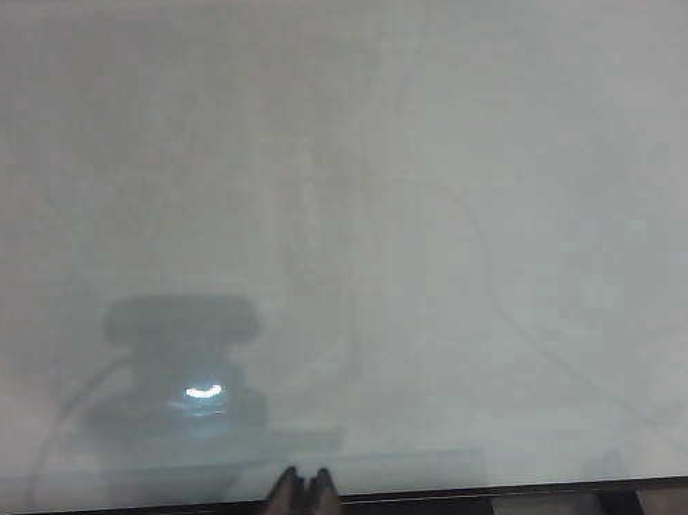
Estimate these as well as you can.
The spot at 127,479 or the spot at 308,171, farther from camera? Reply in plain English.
The spot at 127,479, it's more distant.

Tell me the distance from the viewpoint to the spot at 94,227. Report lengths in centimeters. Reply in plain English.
Maybe 33.4 cm.

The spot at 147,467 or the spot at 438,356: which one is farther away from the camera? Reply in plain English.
The spot at 147,467 is deeper.

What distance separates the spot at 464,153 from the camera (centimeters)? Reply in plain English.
About 31.0 cm from the camera.

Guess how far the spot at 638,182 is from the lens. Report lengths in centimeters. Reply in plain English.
The spot at 638,182 sits about 32.4 cm away.

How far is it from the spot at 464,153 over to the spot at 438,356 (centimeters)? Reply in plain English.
Just about 15.2 cm.

